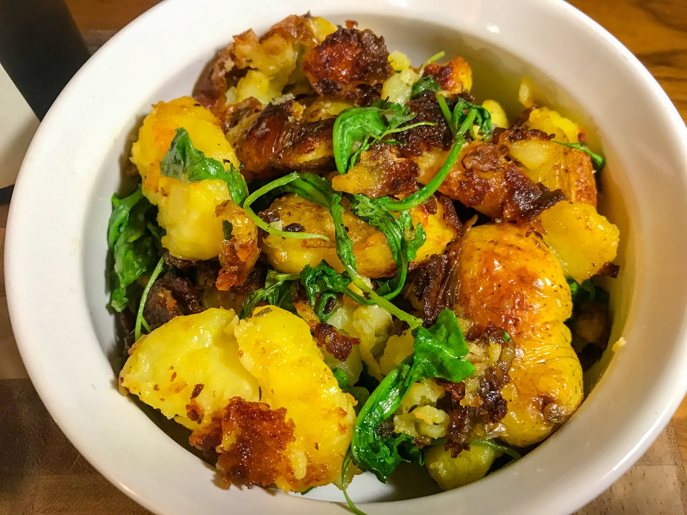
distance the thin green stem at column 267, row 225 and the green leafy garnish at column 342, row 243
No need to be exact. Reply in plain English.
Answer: It's about 0.02 m.
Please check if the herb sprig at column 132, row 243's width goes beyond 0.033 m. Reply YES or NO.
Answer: NO
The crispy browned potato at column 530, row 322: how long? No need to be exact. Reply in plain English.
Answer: close to 0.05 m
